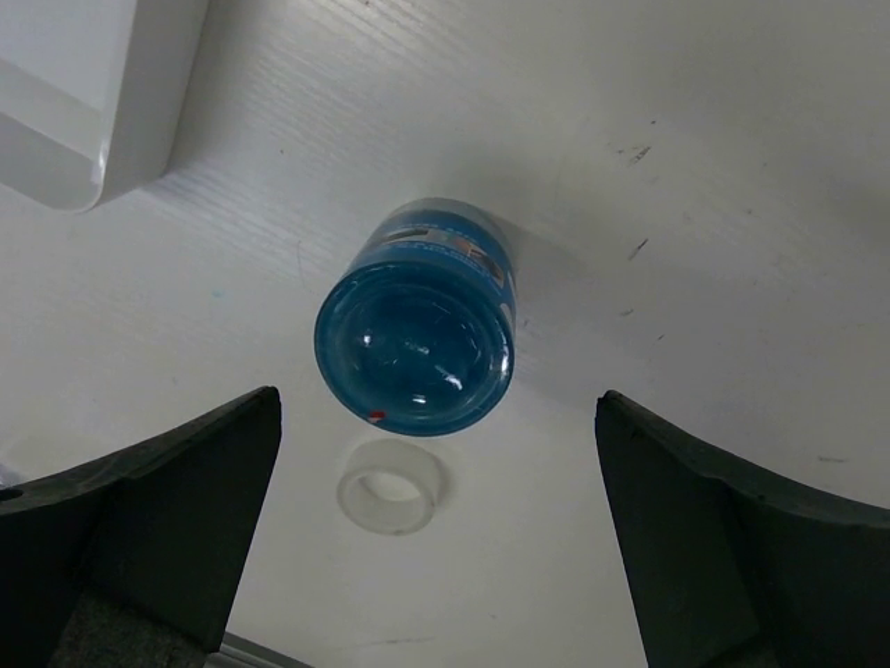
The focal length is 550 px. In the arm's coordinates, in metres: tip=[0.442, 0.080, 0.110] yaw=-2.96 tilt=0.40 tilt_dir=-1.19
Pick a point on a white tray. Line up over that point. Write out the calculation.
White tray: at (93, 70)
Where the gripper would land: (444, 359)
Offset right in the image ≈ -0.140 m
Offset up in the image ≈ 0.080 m
Image right, in the arm's axes = (cos(yaw), sin(yaw)) = (cos(-2.96), sin(-2.96)) = (-0.984, -0.181)
Image up, in the arm's axes = (-sin(yaw), cos(yaw)) = (0.181, -0.984)
Move = offset right * image right + offset up * image up = -0.140 * (-0.984, -0.181) + 0.080 * (0.181, -0.984) = (0.152, -0.053) m
Goal = tip + move = (0.442, 0.080) + (0.152, -0.053) = (0.594, 0.027) m
Length of the move = sqrt(0.152^2 + (-0.053)^2) = 0.161 m
Lined up to begin with (within 0.02 m)? 0.161 >= 0.02, so no
